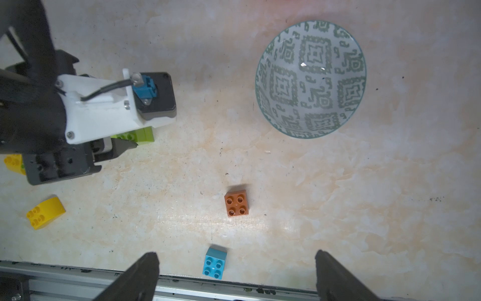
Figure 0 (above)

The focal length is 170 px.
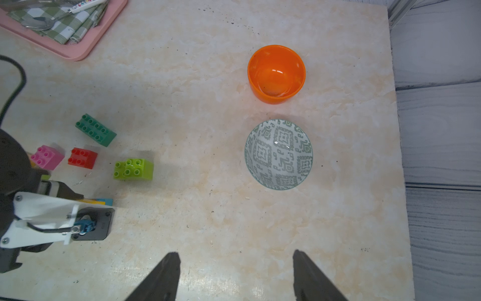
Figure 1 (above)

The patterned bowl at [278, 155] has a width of 0.119 metres.
